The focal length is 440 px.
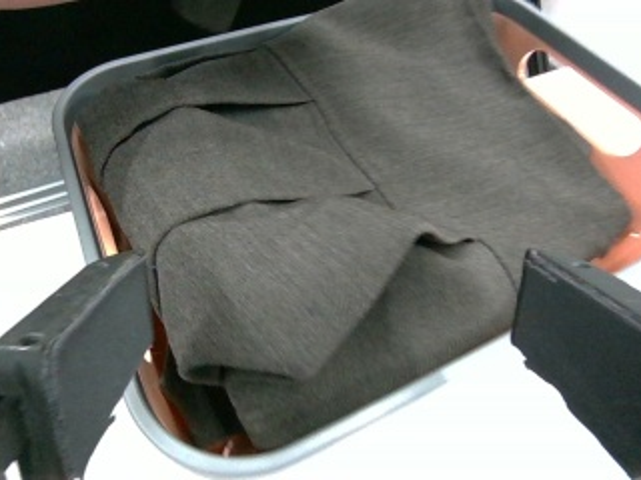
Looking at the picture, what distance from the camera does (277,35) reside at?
8.94 inches

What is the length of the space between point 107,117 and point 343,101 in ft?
0.34

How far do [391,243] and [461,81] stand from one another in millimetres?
157

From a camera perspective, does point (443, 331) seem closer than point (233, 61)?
Yes

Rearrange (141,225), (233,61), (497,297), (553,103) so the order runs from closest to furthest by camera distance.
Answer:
(141,225)
(497,297)
(233,61)
(553,103)

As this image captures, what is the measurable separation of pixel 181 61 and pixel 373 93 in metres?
0.10

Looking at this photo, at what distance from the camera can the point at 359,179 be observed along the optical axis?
0.19m

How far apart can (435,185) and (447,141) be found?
2.8cm

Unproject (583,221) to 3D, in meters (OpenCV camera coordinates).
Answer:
(0.125, -0.009, 0.213)

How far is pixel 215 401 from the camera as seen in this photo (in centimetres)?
13.5

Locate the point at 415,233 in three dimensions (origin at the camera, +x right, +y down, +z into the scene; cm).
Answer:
(2.5, -0.2, 11.9)

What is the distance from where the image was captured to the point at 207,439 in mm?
129

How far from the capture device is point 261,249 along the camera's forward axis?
118mm

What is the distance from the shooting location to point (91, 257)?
148mm

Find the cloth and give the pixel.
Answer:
(321, 201)

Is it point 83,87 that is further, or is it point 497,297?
point 83,87

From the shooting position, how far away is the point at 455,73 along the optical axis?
0.777 feet

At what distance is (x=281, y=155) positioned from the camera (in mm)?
171
